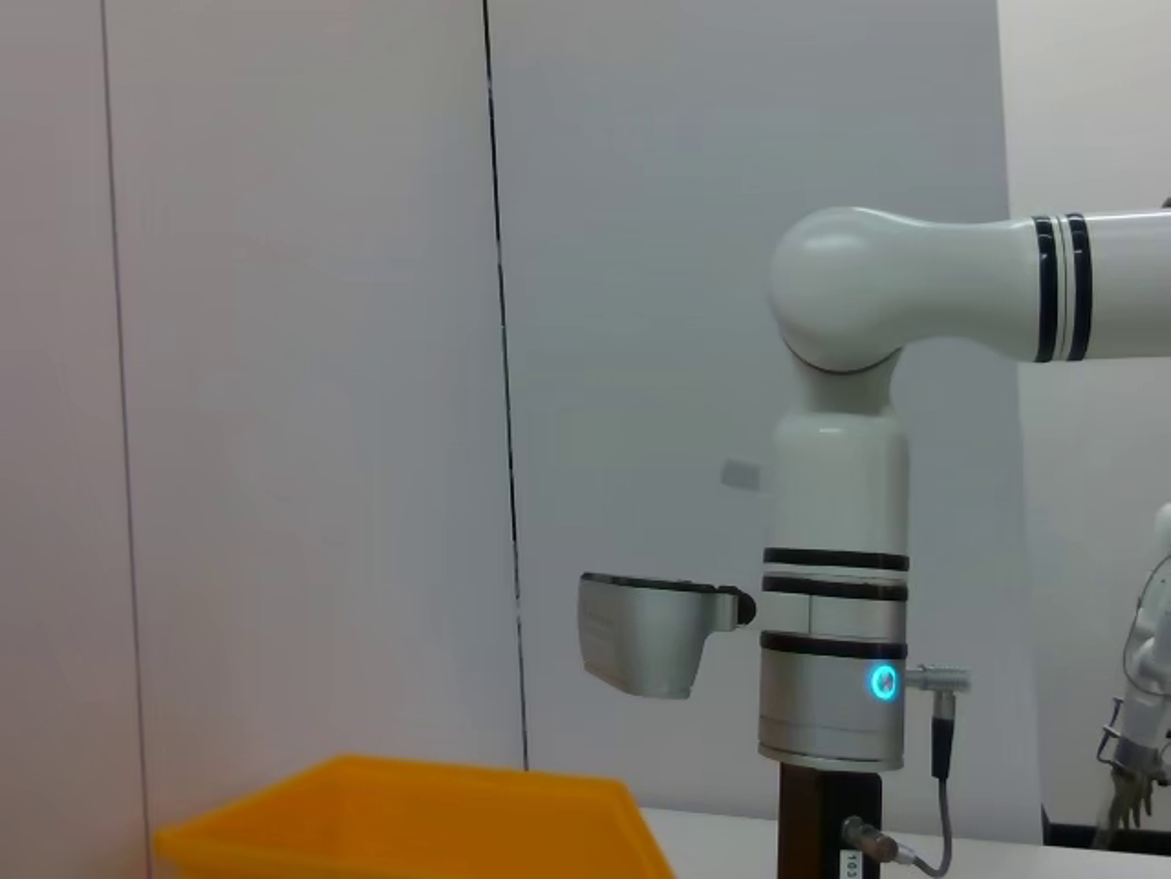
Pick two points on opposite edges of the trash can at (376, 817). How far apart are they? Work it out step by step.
Real size ≈ 22.2 cm
Endpoints: (194, 817), (643, 817)
Apparent size = 643 − 194 = 449 px
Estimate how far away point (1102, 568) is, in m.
2.38
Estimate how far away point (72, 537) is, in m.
0.55
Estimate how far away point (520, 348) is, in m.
0.94
